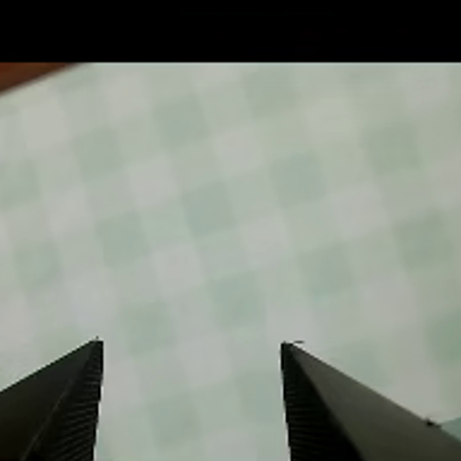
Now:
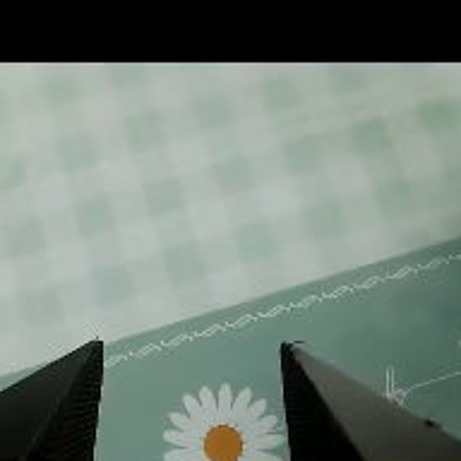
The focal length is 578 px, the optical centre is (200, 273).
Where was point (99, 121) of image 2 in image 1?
[151, 201]
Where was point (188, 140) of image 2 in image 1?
[265, 225]
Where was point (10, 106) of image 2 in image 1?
[43, 184]
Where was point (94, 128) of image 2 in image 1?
[145, 211]
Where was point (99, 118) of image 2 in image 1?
[151, 198]
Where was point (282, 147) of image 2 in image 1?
[392, 234]
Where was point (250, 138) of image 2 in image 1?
[349, 221]
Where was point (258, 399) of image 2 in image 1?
out of view
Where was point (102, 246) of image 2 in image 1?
[156, 367]
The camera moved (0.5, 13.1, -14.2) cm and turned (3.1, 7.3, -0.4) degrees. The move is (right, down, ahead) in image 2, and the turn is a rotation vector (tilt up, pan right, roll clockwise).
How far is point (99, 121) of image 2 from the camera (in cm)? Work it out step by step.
Match in image 1: (151, 201)
Lens distortion: small
With the camera's turn undone = (151, 201) rotated by (-3.1, -7.3, 0.4) degrees = (76, 231)
Disparity in y = 231 - 121 = 110 px
Pixels from centre = 231 - 273 = -42 px
Depth = (focal length × move down - pixels from centre × move ahead) / disparity = (578 × 13.1 - (-42) × (-14.2)) / 110 = (7571.8 - 596.4) / 110 = 6975.4 / 110 = 63.4 cm
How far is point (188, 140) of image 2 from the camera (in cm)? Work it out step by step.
Match in image 1: (265, 225)
Lens distortion: small
With the camera's turn undone = (265, 225) rotated by (-3.1, -7.3, 0.4) degrees = (191, 257)
Disparity in y = 257 - 140 = 117 px
Pixels from centre = 257 - 273 = -16 px
Depth = (focal length × move down - pixels from centre × move ahead) / disparity = (578 × 13.1 - (-16) × (-14.2)) / 117 = (7571.8 - 227.2) / 117 = 7344.6 / 117 = 62.8 cm
